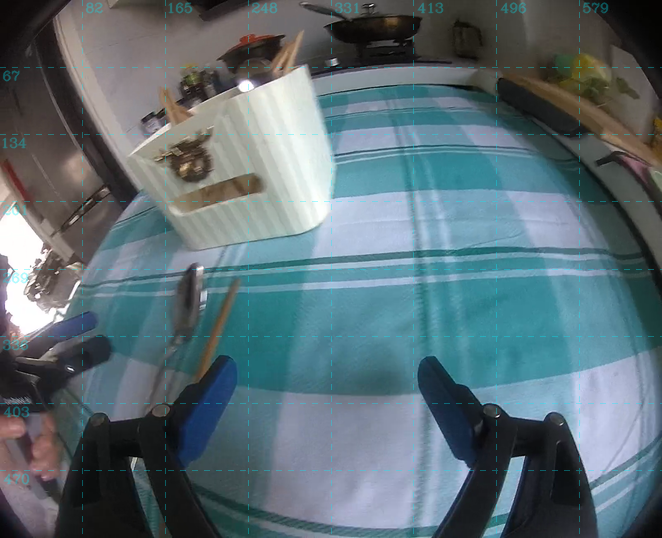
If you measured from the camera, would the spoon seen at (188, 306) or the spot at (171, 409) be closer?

spot at (171, 409)

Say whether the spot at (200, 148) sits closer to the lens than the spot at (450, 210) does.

yes

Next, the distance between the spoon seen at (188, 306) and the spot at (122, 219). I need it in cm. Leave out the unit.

45.2

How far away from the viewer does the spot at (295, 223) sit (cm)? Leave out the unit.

20.0

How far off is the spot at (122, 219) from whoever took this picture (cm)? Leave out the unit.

41.5

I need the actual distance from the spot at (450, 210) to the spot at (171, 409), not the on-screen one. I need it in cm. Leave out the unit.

22.0

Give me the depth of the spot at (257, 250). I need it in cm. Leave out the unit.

21.3

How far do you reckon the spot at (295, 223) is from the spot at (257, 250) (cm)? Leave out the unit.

4.2

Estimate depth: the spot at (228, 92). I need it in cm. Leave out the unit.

19.7

